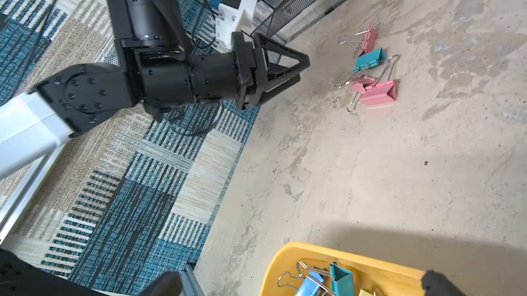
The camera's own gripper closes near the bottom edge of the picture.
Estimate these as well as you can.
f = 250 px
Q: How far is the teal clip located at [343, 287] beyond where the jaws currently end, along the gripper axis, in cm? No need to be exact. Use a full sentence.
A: The forward distance from the fingertips along the tool axis to the teal clip located at [343, 287] is 10 centimeters.
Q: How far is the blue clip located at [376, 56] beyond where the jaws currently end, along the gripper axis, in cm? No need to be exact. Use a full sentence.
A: The forward distance from the fingertips along the tool axis to the blue clip located at [376, 56] is 35 centimeters.
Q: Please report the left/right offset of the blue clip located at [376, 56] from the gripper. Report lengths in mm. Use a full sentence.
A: The lateral offset of the blue clip located at [376, 56] from the gripper fingertips is 116 millimeters to the right.
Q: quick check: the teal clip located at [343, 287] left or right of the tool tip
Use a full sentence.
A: Aligning the TCP with the teal clip located at [343, 287] requires a shift to the right.
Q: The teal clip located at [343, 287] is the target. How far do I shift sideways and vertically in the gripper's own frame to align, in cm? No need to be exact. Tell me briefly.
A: You'd move 4 centimeters to the right and 14 centimeters down.
